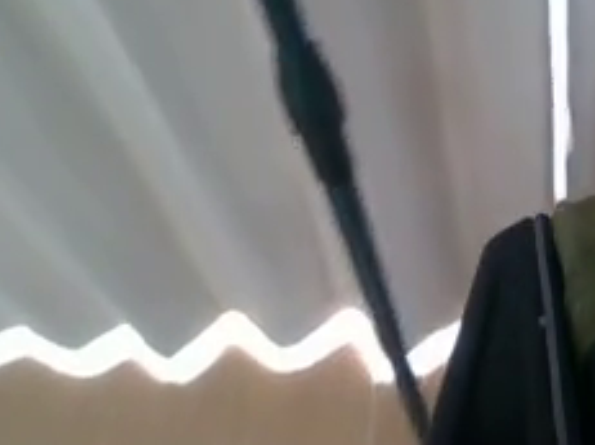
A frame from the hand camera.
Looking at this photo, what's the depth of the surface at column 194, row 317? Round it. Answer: 131 centimetres, roughly.
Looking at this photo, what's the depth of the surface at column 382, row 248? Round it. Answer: 105 centimetres, roughly.
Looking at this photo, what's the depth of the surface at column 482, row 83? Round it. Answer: 82 centimetres, roughly.
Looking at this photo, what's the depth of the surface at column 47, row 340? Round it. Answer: 141 centimetres, roughly.
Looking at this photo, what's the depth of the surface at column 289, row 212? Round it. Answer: 105 centimetres, roughly.
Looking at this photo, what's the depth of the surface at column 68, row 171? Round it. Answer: 107 centimetres, roughly.
